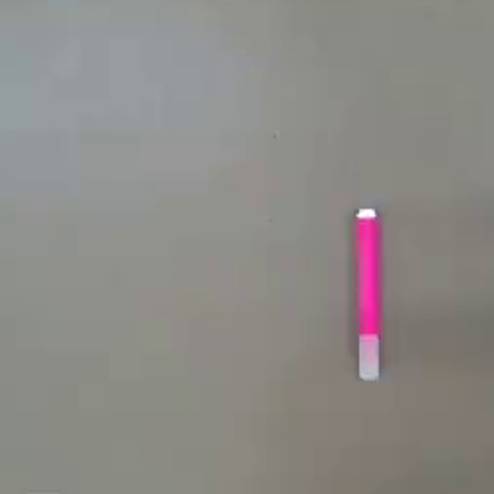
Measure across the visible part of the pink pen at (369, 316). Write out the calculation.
Physical size ≈ 13.3 cm
Opposite edges: (367, 209), (371, 379)
Apparent size = sqrt((371 - 367)^2 + (379 - 209)^2) = 170 px
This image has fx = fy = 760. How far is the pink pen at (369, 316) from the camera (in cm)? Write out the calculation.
Distance = focal length * physical size / apparent size = 760 * 13.3 / 170 = 59.5 cm
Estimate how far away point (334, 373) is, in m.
0.601
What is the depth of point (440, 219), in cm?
58.2
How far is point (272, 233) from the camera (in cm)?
58.3
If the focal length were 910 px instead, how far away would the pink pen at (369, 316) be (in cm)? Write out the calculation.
Distance = focal length * physical size / apparent size = 910 * 13.3 / 170 = 71.2 cm
